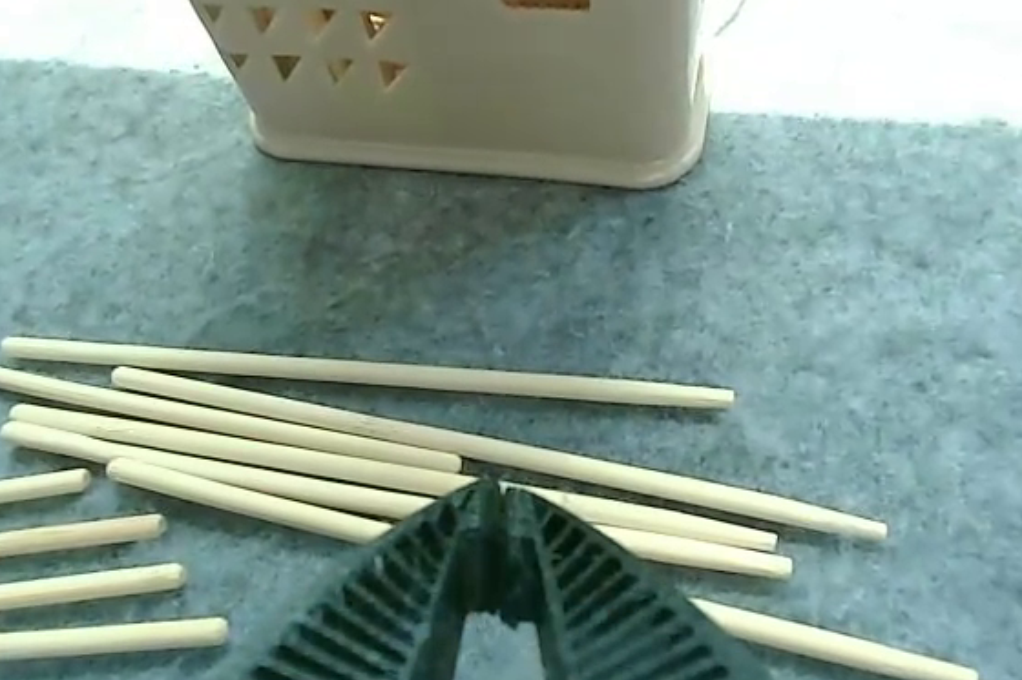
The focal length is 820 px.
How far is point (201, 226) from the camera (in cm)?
24.6
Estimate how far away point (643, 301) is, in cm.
21.7
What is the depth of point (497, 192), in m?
0.243
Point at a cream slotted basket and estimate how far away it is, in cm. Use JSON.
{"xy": [471, 41], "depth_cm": 21.0}
